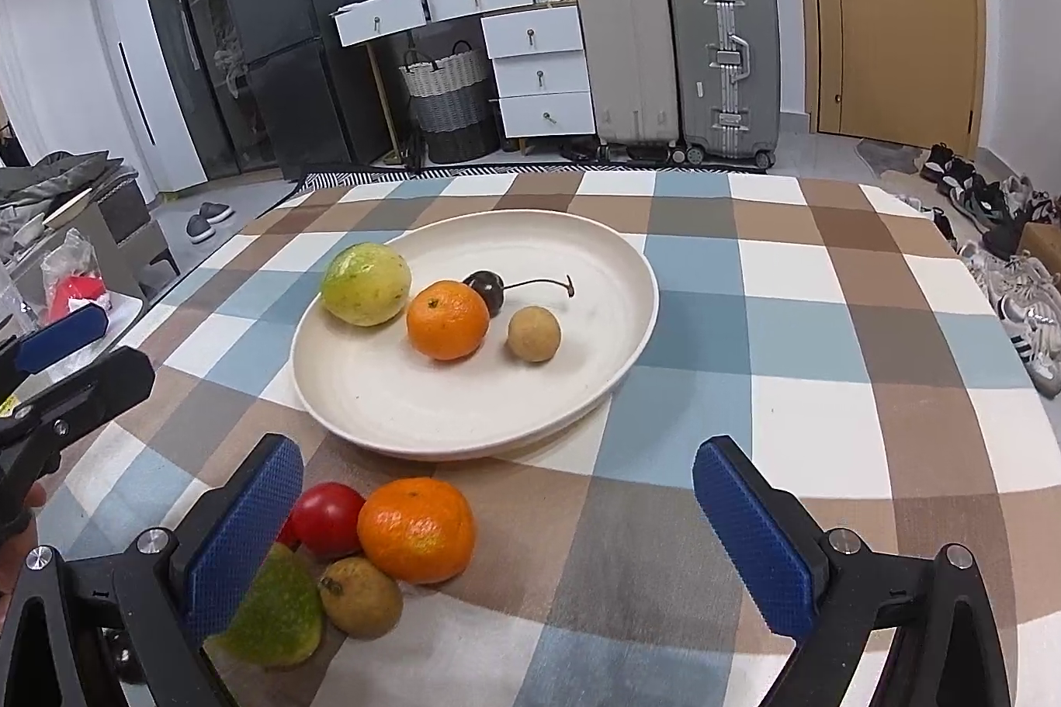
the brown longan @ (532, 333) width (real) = 2.6 centimeters
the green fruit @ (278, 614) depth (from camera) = 11.6 centimeters
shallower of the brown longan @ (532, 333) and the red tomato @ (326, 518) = the red tomato
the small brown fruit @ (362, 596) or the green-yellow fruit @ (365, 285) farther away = the green-yellow fruit
